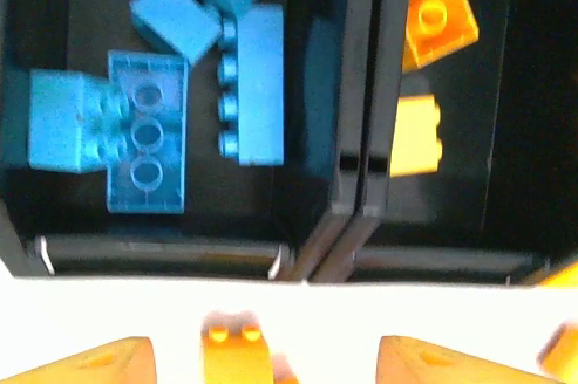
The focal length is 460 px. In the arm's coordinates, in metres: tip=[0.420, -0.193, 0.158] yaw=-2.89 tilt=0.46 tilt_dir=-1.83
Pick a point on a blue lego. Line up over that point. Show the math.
Blue lego: pixel (251, 68)
Going straight down, the gripper lands at: (206, 262)
Offset right in the picture ~ 0.020 m
Offset up in the picture ~ 0.078 m
Picture right, in the arm's axes = (cos(yaw), sin(yaw)) = (cos(-2.89), sin(-2.89)) = (-0.969, -0.249)
Picture up, in the arm's axes = (-sin(yaw), cos(yaw)) = (0.249, -0.969)
Move = offset right * picture right + offset up * picture up = 0.020 * (-0.969, -0.249) + 0.078 * (0.249, -0.969) = (0.000, -0.081) m
New position = tip + move = (0.420, -0.193) + (0.000, -0.081) = (0.420, -0.274) m
Length of the move = sqrt(0.000**2 + (-0.081)**2) = 0.081 m
Lined up before the move (within 0.02 m)? 0.081 >= 0.02, so no
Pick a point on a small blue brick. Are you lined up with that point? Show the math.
Small blue brick: pixel (170, 19)
Going straight down, the gripper lands at: (206, 262)
Offset right in the picture ~ -0.012 m
Offset up in the picture ~ 0.097 m
Picture right, in the arm's axes = (cos(yaw), sin(yaw)) = (cos(-2.89), sin(-2.89)) = (-0.969, -0.249)
Picture up, in the arm's axes = (-sin(yaw), cos(yaw)) = (0.249, -0.969)
Move = offset right * picture right + offset up * picture up = -0.012 * (-0.969, -0.249) + 0.097 * (0.249, -0.969) = (0.036, -0.091) m
New position = tip + move = (0.420, -0.193) + (0.036, -0.091) = (0.456, -0.284) m
Length of the move = sqrt(0.036**2 + (-0.091)**2) = 0.098 m
Lined up (within 0.02 m)? 0.098 >= 0.02, so no
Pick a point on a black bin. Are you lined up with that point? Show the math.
Black bin: pixel (535, 185)
Going straight down, the gripper lands at: (206, 262)
Offset right in the picture ~ 0.160 m
Offset up in the picture ~ 0.028 m
Picture right, in the arm's axes = (cos(yaw), sin(yaw)) = (cos(-2.89), sin(-2.89)) = (-0.969, -0.249)
Picture up, in the arm's axes = (-sin(yaw), cos(yaw)) = (0.249, -0.969)
Move = offset right * picture right + offset up * picture up = 0.160 * (-0.969, -0.249) + 0.028 * (0.249, -0.969) = (-0.148, -0.067) m
New position = tip + move = (0.420, -0.193) + (-0.148, -0.067) = (0.272, -0.260) m
Length of the move = sqrt((-0.148)**2 + (-0.067)**2) = 0.162 m
Lined up (within 0.02 m)? 0.162 >= 0.02, so no
